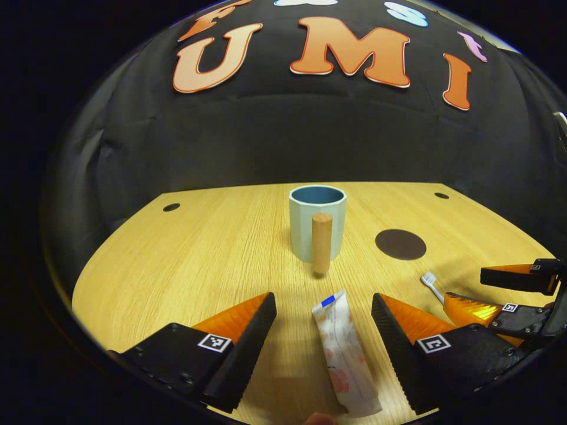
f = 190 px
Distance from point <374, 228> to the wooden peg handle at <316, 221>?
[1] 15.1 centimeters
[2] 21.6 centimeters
[2]
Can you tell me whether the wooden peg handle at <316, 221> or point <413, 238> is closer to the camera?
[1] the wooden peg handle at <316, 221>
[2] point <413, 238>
[1]
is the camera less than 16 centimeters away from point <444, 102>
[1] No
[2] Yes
[1]
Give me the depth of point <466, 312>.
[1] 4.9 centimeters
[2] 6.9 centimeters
[2]
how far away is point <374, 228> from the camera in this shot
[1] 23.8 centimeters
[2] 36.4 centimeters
[2]
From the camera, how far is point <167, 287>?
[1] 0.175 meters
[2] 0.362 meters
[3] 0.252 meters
[3]
